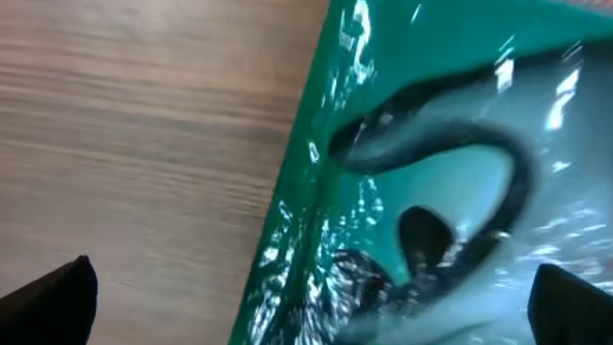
Relative to the gripper's current aim, how far over and up or down is the packet at (526, 135), in centimeters?
Answer: 5.4 centimeters right; 2.0 centimeters up
How far does the hand need to go straight ahead to be even with the packet at (526, 135), in centimeters?
Answer: 3.1 centimeters
